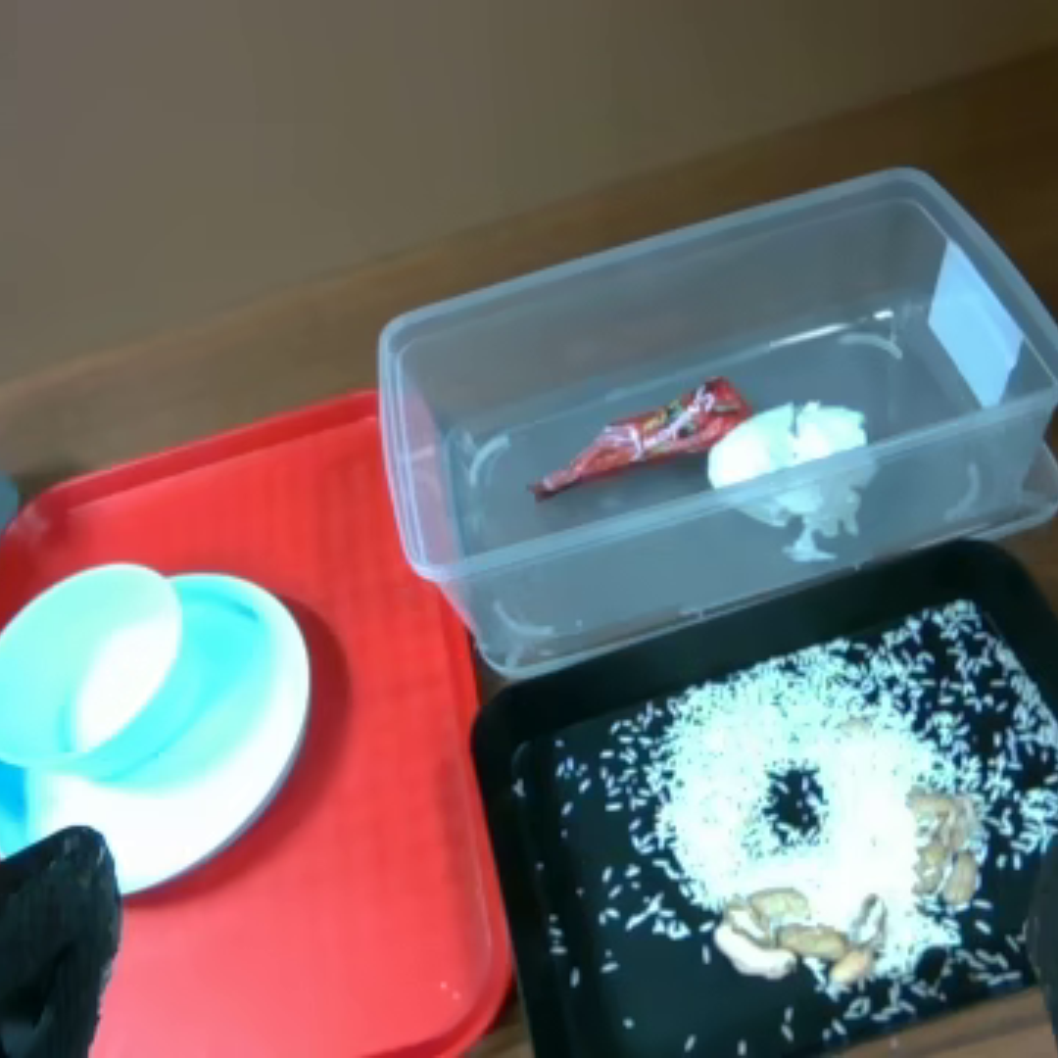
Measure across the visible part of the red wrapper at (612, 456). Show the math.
Physical size ≈ 13.3 cm
Edges: (533, 491), (743, 399)
Size in the image = √((743 − 533)² + (491 − 399)²) = 229 px
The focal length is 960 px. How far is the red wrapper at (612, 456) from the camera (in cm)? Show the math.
Depth = focal length × physical size / size in the image = 960 × 13.3 / 229 = 55.8 cm
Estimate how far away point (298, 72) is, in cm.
61.9
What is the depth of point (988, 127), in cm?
68.5
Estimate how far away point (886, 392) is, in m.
0.555
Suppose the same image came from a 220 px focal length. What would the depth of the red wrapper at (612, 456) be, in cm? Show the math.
Depth = focal length × physical size / size in the image = 220 × 13.3 / 229 = 12.8 cm
